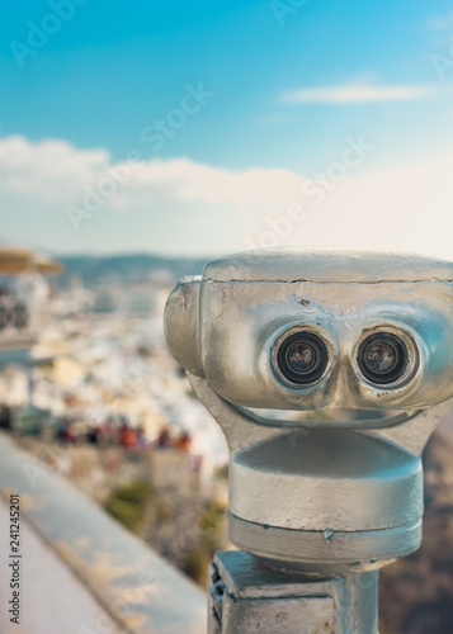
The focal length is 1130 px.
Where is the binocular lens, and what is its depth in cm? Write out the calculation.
Pixel: (382, 358)
Endpoints: (378, 383), (387, 334)
Apparent size = √((387 - 378)² + (383 - 334)²) = 50 px
Actual size ≈ 4.1 cm
Distance from the camera = focal length · actual size / apparent size = 1130 · 4.1 / 50 = 92.7 cm
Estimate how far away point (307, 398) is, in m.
0.920
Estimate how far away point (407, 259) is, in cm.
93.0
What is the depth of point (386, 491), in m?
0.932
